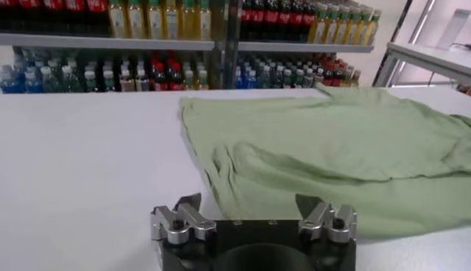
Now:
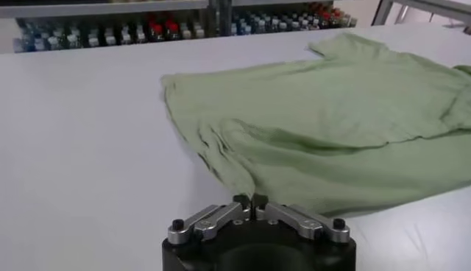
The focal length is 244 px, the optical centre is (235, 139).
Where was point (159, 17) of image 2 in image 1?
[162, 55]
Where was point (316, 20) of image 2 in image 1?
[321, 70]
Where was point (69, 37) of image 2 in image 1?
[64, 69]
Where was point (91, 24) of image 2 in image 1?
[90, 56]
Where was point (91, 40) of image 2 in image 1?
[87, 72]
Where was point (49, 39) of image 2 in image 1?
[42, 69]
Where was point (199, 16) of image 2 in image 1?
[203, 57]
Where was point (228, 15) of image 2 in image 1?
[234, 59]
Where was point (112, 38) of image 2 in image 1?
[110, 73]
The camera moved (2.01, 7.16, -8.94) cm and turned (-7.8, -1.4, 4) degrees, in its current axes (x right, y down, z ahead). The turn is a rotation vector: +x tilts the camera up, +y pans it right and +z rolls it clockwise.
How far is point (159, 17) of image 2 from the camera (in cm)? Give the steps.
Match in image 1: (162, 55)
Lens distortion: small
Corrected for the turn = (162, 55) rotated by (7.8, 1.4, -4) degrees = (157, 22)
Parallax in y = 22 - 17 = 5 px, too small to triangulate
Depth by eye ≈ 127.8 cm
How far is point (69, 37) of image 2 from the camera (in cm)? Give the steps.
Match in image 1: (64, 69)
Lens distortion: small
Corrected for the turn = (64, 69) rotated by (7.8, 1.4, -4) degrees = (59, 46)
Parallax in x = 59 - 69 = -10 px
Pixels from centre = 59 - 235 = -176 px
Depth = (focal length × move right - pixels from centre × move ahead) / parallax = (244 × 2.01 - (-176) × (-8.94)) / (-10) = (490.44 - 1573.44) / (-10) = -1083 / (-10) = 108.3 cm
